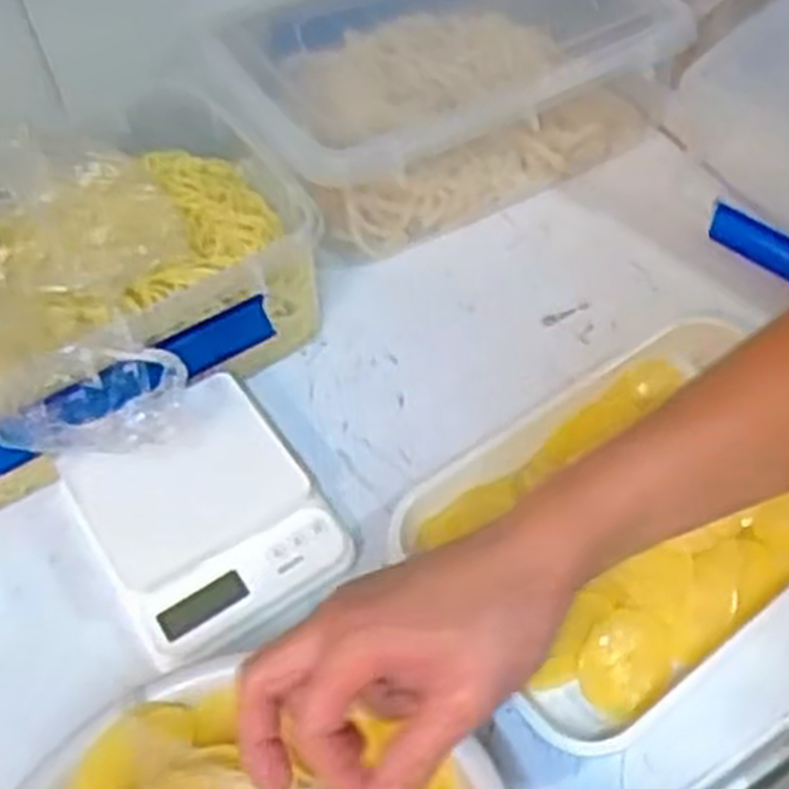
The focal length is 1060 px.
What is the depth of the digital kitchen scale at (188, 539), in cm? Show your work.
Endpoints: (193, 386), (307, 596)
Physical size ≈ 14.9 cm
Apparent size = √((307 - 193)² + (596 - 386)²) = 239 px
Depth = focal length × physical size / apparent size = 1060 × 14.9 / 239 = 66.1 cm
